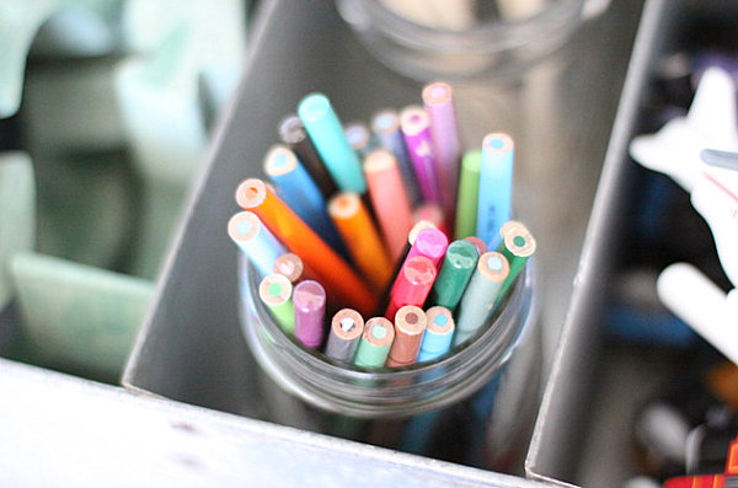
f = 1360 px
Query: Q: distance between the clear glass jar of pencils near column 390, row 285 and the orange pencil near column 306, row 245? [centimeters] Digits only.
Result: 2
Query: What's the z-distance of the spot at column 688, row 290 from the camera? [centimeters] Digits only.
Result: 32
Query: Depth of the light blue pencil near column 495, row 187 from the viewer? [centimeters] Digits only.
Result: 31
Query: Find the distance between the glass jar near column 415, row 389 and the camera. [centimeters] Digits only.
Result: 32
